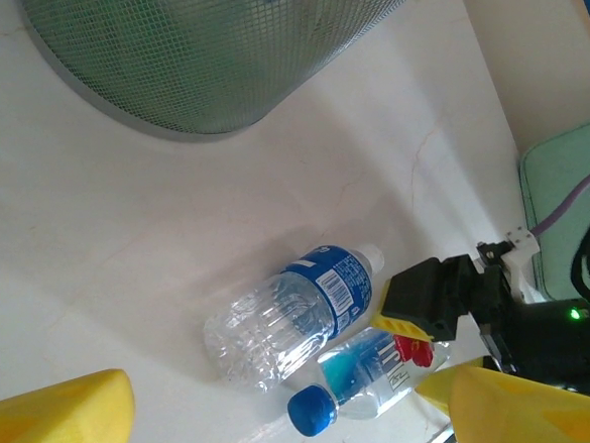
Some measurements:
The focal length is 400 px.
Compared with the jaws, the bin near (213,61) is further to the left in the image.
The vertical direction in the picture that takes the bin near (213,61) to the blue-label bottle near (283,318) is down.
